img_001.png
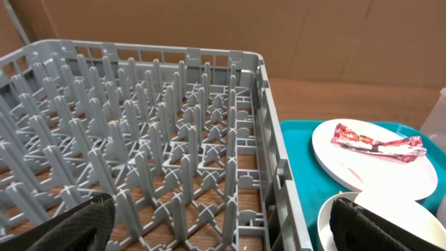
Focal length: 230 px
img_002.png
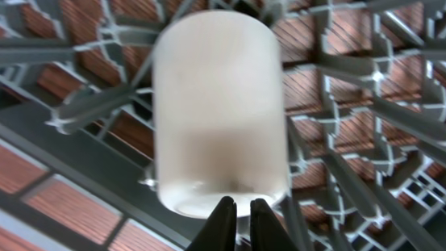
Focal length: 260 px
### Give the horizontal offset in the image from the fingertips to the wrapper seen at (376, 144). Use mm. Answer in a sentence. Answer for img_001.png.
That's 276 mm right.

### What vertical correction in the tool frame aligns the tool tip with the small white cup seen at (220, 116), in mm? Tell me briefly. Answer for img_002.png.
Target offset 24 mm up.

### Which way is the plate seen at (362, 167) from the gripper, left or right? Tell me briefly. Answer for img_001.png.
Going by the photo, right.

